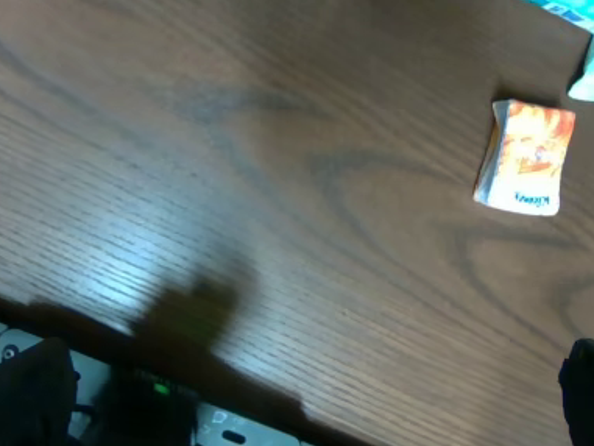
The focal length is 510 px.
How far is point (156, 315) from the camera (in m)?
0.34
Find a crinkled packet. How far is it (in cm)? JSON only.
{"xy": [533, 128], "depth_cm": 33.6}
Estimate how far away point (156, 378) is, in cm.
31.6
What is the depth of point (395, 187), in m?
0.36
